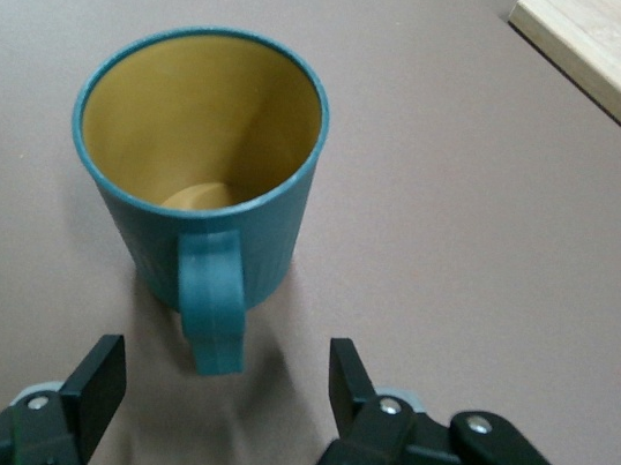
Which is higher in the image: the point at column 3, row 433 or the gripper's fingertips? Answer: the gripper's fingertips
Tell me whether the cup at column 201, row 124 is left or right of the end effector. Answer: left
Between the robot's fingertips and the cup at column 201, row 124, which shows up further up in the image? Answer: the cup at column 201, row 124
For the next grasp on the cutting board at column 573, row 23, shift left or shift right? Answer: right
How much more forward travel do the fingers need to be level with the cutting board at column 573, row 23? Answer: 0.166 m
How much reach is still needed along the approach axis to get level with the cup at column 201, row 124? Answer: 0.046 m
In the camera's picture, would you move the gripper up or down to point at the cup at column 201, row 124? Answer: up
